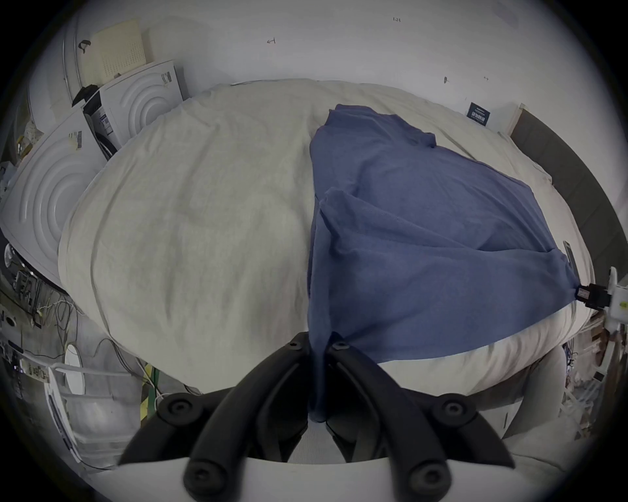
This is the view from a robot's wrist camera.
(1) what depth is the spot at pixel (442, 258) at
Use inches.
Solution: About 5.9 inches
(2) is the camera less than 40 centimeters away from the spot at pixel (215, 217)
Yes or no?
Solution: Yes
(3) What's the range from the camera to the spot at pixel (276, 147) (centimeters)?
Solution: About 26.1 centimeters
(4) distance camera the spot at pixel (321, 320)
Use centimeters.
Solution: About 10.7 centimeters
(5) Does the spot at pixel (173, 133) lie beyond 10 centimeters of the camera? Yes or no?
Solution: Yes
